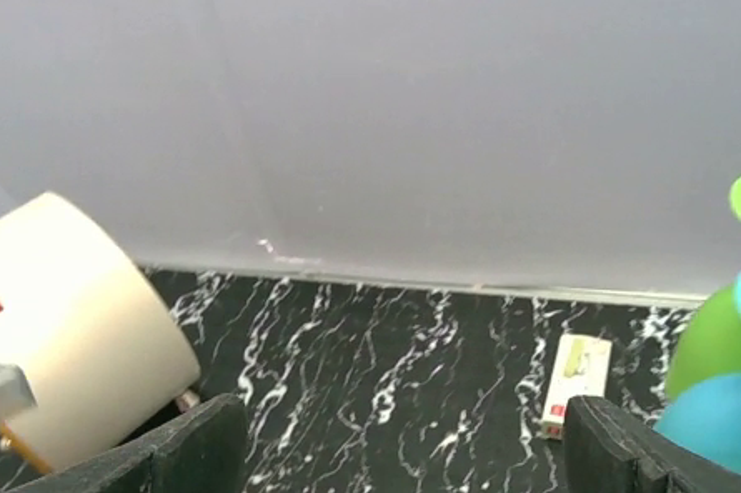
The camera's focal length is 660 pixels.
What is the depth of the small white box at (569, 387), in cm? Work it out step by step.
Physical span ≈ 5.3 cm
Edge pixels: (550, 383), (602, 394)
Span in the image = √((602 − 550)² + (394 − 383)²) = 53 px
Distance from the camera = focal length × physical span / span in the image = 660 × 5.3 / 53 = 66.0 cm
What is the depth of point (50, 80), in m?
0.752
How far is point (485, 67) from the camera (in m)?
0.632
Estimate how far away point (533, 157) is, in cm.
69.4
